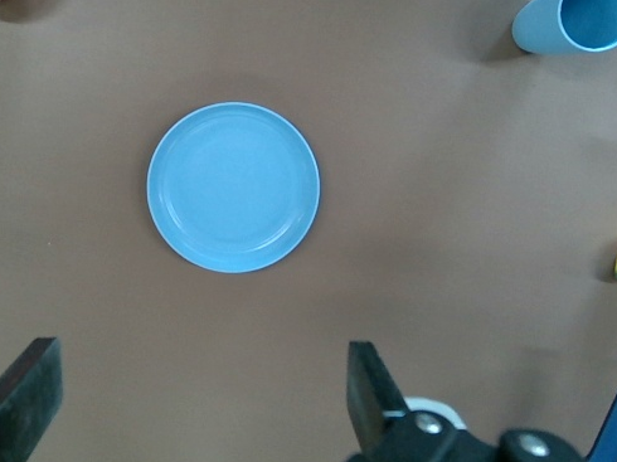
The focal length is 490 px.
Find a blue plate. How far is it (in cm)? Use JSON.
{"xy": [233, 173], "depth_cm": 57.8}
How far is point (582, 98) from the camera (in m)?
0.570
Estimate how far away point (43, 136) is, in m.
0.577
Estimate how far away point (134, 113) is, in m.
0.573
